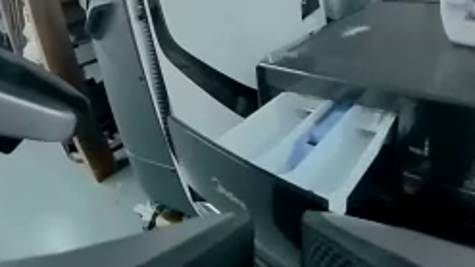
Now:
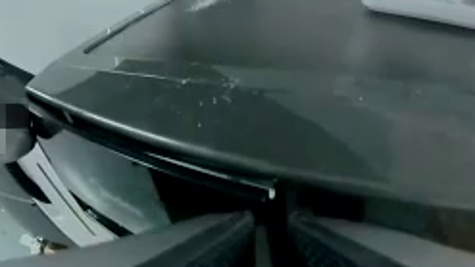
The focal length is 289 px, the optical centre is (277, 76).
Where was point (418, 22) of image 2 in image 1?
out of view
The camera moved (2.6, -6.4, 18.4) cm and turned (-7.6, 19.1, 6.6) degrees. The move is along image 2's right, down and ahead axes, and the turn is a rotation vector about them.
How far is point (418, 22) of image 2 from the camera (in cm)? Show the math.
In image 1: out of view, so can't triangulate
Depth ≈ 21.7 cm
